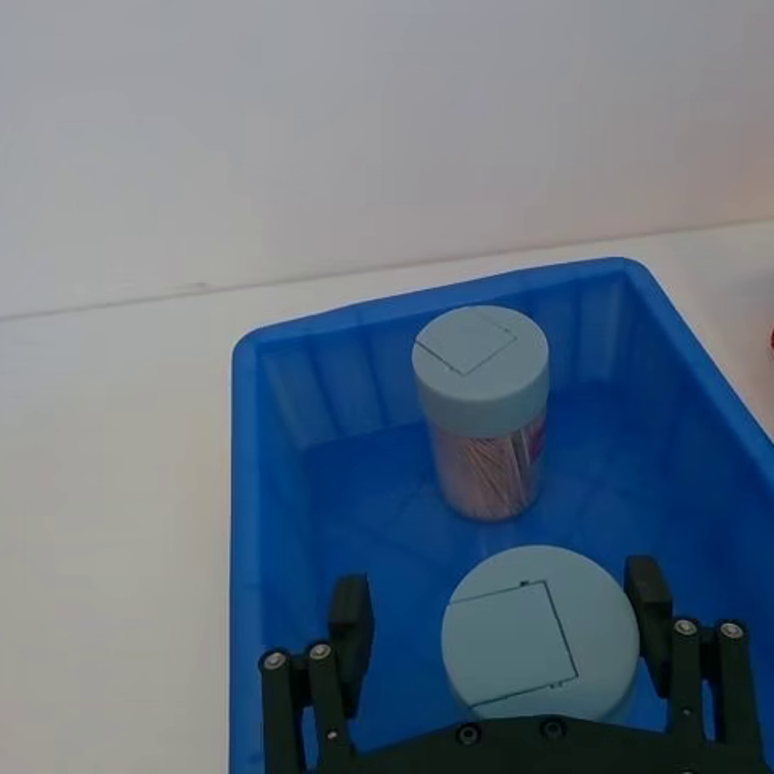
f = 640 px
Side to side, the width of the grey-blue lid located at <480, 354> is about 1.7 in.
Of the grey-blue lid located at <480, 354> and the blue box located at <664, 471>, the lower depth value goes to the grey-blue lid.
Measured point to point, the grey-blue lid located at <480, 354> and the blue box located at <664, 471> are 4.3 in apart.
